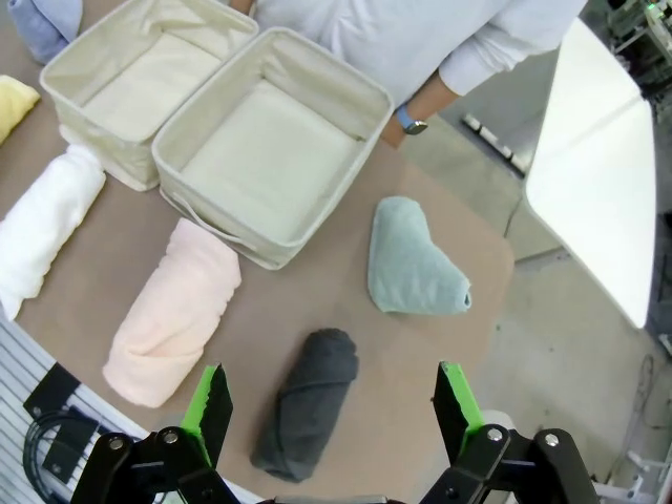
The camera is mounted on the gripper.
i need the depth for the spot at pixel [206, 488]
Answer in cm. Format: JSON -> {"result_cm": 7}
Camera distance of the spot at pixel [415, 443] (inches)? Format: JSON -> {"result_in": 22}
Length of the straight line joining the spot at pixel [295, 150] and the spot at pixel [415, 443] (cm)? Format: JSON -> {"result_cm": 51}
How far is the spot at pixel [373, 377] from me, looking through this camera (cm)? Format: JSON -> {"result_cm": 56}
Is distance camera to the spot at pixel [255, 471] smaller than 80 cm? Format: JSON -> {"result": true}
